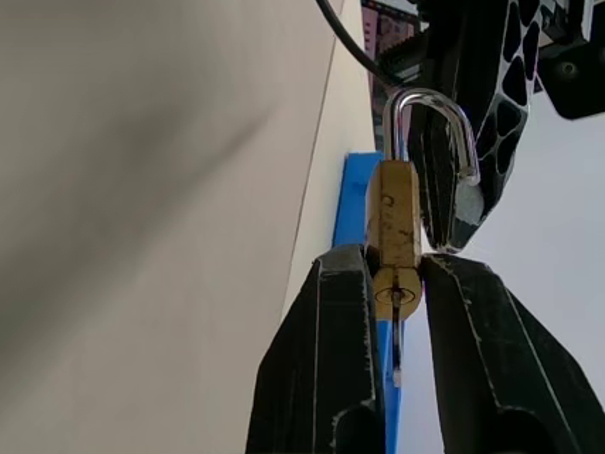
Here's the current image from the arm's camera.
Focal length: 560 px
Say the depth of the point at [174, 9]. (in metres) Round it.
0.20m

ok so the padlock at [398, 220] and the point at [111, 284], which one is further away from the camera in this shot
the point at [111, 284]

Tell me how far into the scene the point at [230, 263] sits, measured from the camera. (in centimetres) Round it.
27cm

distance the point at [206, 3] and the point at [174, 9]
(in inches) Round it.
1in

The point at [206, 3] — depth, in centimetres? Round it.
23cm

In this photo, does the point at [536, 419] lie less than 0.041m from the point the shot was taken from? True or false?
false

